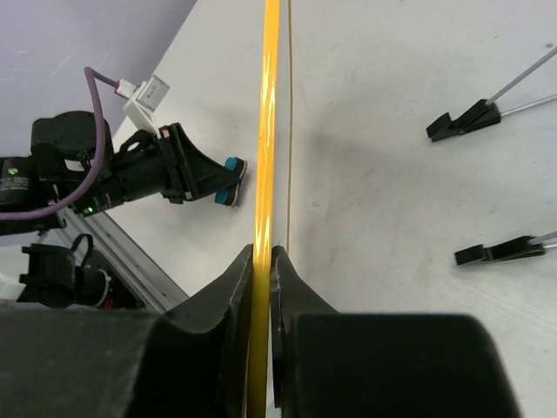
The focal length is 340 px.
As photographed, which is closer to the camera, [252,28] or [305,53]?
[305,53]

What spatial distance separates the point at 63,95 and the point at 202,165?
18.77 inches

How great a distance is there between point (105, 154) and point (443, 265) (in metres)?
0.366

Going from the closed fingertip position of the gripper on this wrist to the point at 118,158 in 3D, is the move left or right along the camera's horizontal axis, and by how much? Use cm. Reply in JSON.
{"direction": "left", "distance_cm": 18.1}

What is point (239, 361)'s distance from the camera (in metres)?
0.097

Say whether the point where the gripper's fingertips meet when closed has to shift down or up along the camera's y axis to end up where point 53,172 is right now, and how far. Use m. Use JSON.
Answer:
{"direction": "up", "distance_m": 0.058}

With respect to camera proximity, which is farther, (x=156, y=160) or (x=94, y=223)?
(x=94, y=223)

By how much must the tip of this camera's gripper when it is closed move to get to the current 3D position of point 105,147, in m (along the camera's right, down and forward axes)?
(-0.169, -0.084, 0.193)

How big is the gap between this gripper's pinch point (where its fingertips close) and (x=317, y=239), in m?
0.290

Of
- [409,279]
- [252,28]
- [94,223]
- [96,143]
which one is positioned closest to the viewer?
[96,143]

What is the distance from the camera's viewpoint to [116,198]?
1.300ft

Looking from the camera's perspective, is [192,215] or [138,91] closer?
[138,91]

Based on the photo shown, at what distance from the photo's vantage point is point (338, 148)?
1.517 ft

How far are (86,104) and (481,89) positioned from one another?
0.760 m

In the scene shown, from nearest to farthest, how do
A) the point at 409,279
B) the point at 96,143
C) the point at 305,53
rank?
the point at 96,143
the point at 409,279
the point at 305,53

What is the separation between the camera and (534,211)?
326mm

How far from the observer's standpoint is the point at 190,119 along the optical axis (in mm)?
649

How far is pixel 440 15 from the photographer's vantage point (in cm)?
44.7

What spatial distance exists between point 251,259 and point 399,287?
0.934 feet

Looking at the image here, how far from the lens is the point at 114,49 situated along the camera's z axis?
2.444 feet

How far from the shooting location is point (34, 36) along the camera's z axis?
641mm

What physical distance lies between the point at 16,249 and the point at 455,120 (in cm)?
60.2

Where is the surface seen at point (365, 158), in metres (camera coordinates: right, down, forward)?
(0.111, -0.071, 0.436)

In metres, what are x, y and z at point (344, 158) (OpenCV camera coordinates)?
(0.087, -0.073, 0.451)

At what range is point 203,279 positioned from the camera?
1.664 ft

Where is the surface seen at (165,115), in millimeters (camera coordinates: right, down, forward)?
(-231, -202, 694)

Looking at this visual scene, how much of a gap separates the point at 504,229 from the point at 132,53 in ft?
2.657
